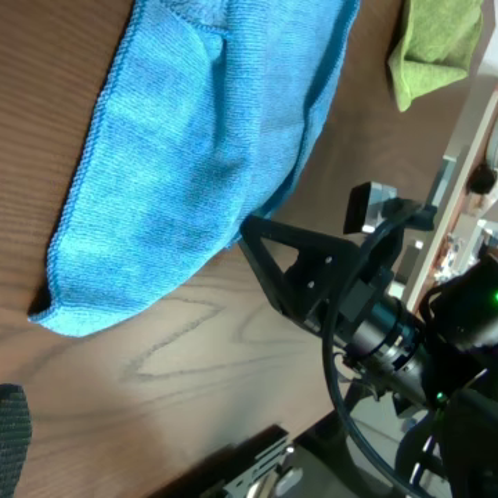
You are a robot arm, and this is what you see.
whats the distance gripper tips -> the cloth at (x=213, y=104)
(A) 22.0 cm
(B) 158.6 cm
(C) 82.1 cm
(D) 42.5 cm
A
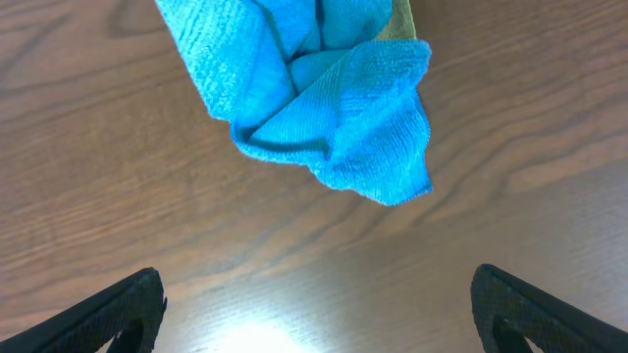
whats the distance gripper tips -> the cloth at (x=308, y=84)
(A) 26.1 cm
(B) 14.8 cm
B
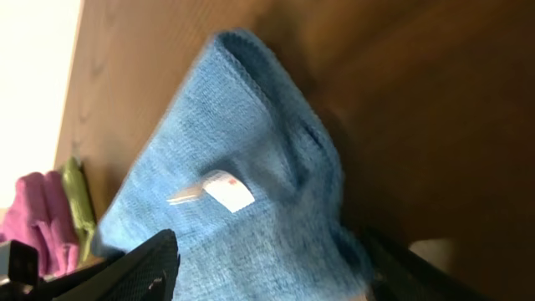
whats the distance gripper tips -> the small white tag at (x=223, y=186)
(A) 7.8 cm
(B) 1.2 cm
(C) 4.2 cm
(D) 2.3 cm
C
